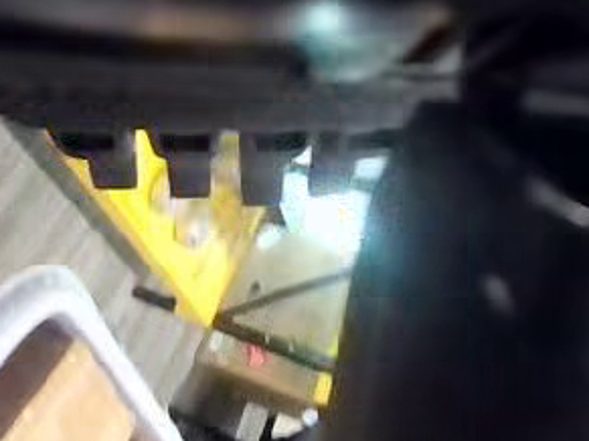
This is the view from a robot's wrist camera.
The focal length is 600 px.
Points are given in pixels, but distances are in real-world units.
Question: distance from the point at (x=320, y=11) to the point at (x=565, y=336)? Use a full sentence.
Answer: The estimated distance from the point at (x=565, y=336) to the point at (x=320, y=11) is 3.1 cm.

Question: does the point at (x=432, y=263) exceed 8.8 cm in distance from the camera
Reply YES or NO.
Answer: NO

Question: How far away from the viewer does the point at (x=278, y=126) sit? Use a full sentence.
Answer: The depth of the point at (x=278, y=126) is 7.7 cm.

